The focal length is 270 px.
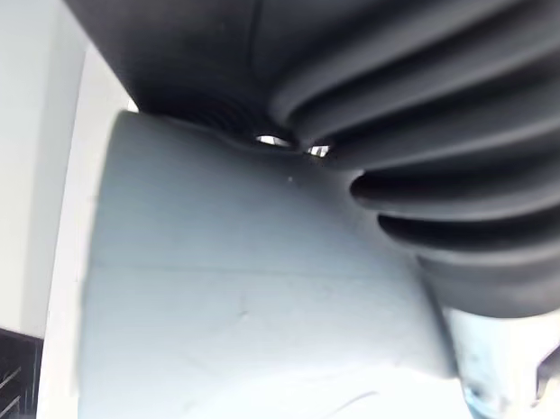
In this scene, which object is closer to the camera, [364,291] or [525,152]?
[525,152]

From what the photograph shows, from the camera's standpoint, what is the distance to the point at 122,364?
0.07 meters

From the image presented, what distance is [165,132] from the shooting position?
7.6 centimetres

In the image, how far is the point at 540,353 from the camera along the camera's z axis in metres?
0.06

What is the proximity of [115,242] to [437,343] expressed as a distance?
3.48 inches

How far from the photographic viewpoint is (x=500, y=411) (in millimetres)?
66

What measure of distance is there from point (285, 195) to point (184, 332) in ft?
0.14

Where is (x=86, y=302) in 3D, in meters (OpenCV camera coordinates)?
(-0.052, 0.025, 0.075)

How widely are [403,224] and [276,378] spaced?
0.06 meters

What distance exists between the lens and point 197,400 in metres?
0.07

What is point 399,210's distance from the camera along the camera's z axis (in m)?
0.06

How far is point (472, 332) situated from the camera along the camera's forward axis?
0.06m

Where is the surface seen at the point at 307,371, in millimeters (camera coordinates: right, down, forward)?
(8, 48, 79)

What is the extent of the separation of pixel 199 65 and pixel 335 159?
4.0cm

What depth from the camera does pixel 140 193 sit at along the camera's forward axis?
0.07m

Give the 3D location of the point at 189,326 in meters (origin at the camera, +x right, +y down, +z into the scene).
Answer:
(-0.024, 0.031, 0.072)

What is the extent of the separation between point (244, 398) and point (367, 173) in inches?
2.78

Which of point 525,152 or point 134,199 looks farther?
point 134,199

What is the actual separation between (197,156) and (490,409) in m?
0.10

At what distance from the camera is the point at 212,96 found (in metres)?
0.08
